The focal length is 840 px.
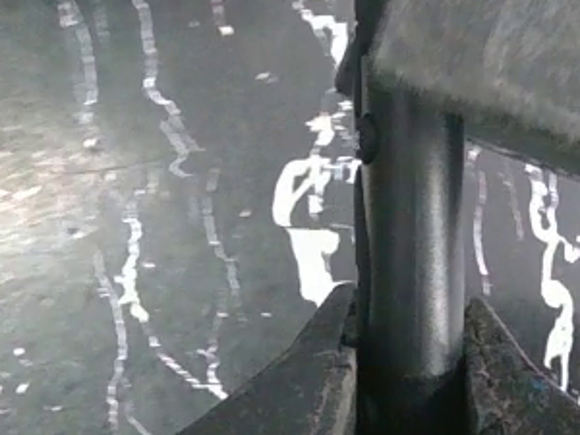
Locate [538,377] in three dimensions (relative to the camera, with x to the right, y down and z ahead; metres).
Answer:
(0.030, 0.019, 0.098)

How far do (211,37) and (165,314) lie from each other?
74mm

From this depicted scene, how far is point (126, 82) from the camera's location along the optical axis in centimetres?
20.9

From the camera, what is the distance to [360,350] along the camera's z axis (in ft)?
0.358

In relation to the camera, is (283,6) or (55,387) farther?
(283,6)

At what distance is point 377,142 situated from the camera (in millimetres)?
101

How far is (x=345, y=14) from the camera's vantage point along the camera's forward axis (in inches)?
9.98

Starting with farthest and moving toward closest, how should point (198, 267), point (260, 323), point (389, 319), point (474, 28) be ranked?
point (260, 323) > point (198, 267) > point (389, 319) > point (474, 28)

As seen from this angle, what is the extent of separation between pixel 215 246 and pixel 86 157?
47 mm

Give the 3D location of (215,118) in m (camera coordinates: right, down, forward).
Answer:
(-0.019, -0.026, 0.229)

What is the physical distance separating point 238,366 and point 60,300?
64 millimetres

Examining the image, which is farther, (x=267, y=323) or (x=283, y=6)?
(x=267, y=323)

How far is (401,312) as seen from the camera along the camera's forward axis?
0.101m

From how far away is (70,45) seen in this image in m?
0.198

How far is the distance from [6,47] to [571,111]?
0.140 metres

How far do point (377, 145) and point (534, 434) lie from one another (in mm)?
39

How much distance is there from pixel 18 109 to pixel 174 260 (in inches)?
2.28

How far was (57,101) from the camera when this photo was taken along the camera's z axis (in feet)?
0.652

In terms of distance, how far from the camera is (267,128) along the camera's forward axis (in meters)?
0.242

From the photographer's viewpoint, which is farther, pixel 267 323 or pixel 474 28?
pixel 267 323

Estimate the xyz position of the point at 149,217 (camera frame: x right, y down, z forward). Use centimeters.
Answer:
(-3.5, 0.0, 22.2)

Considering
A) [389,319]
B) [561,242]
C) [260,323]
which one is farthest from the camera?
[561,242]

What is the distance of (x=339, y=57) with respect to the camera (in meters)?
0.255
